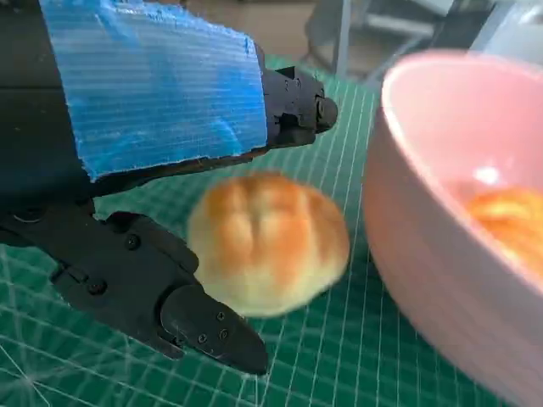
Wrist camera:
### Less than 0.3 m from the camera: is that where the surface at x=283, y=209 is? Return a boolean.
true

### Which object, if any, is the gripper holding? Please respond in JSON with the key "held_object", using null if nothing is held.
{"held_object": null}

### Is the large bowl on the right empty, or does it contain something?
It contains something.

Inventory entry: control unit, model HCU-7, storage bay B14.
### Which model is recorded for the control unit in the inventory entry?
The recorded model of the control unit is HCU-7.

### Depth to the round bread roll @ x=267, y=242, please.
0.135 m

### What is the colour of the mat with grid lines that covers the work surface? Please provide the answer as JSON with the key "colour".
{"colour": "green"}

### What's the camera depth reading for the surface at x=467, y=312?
0.096 m

